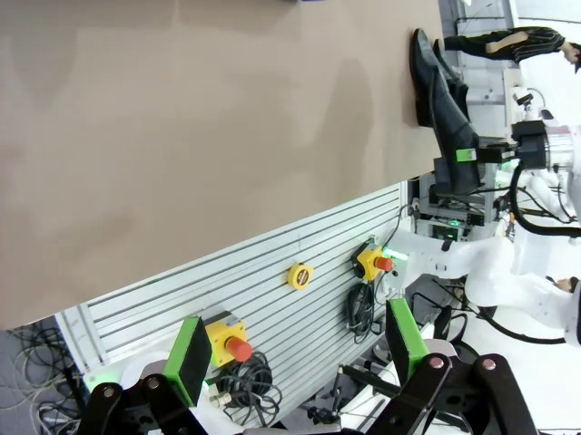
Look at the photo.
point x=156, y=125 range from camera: 13.9 inches
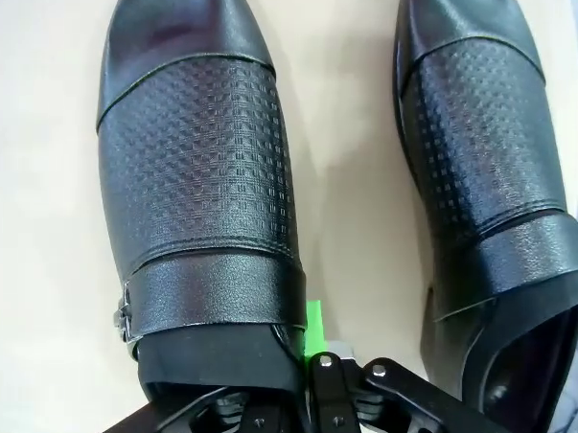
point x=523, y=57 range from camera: 4.9 inches
